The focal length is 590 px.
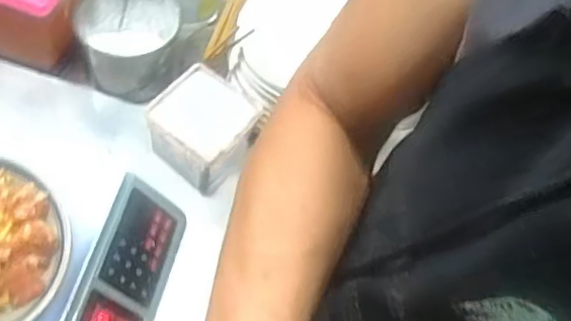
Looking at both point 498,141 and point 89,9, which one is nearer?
point 498,141

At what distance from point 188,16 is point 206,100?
0.268m

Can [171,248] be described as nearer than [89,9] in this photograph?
Yes

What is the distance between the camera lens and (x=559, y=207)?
245mm

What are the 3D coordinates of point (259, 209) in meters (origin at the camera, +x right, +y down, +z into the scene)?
(-0.017, 0.030, 0.372)

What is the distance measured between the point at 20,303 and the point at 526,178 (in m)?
0.449

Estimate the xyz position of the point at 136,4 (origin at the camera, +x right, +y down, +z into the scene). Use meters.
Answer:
(-0.226, -0.236, 0.853)

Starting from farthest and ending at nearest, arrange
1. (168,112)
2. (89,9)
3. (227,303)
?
1. (89,9)
2. (168,112)
3. (227,303)

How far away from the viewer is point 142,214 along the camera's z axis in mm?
675

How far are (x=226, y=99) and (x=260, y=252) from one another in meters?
0.422

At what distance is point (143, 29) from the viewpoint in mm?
889

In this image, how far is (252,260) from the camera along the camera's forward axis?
361 mm

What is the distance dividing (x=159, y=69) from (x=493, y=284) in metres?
0.623

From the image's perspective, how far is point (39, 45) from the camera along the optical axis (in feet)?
2.527

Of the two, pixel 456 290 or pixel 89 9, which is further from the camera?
pixel 89 9

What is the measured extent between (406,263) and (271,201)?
8.8cm

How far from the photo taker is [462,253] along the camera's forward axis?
290mm

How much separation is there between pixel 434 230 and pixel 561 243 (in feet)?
0.221

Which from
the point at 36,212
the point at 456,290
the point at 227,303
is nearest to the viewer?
the point at 456,290

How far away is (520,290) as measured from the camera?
0.884 ft

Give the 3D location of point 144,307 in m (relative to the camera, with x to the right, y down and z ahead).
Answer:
(-0.163, 0.169, 0.667)

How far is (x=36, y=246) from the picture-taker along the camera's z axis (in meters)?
0.529

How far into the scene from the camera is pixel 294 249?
1.193 feet
